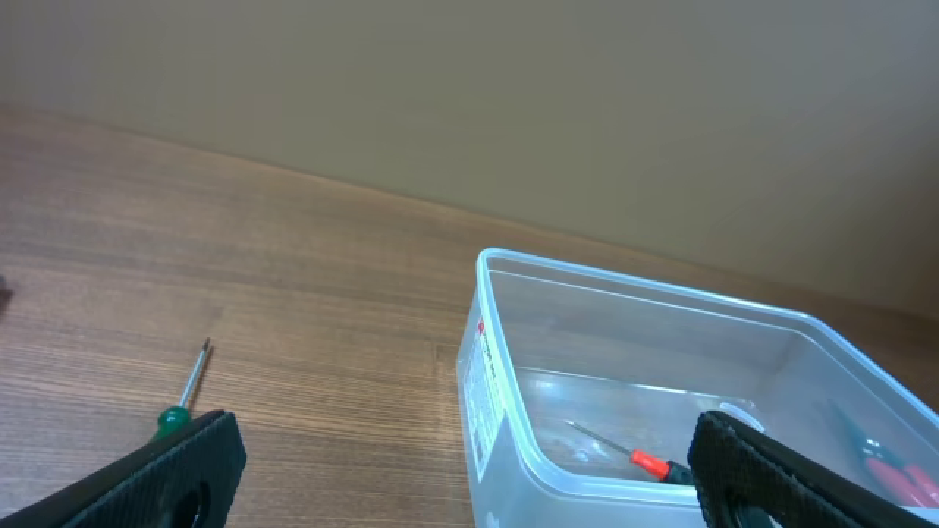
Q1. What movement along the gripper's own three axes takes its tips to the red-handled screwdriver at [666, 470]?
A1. About 13.7 cm right, 20.1 cm down and 16.3 cm forward.

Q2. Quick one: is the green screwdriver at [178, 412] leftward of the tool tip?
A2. Yes.

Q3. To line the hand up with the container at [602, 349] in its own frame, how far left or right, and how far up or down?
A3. The in-plane displacement from the gripper axis to the container at [602, 349] amounts to 10.7 cm right and 16.1 cm down.

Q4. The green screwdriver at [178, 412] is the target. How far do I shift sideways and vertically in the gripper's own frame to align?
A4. Aligning the claw with the green screwdriver at [178, 412] in the gripper's own frame takes 15.9 cm left and 11.3 cm down.

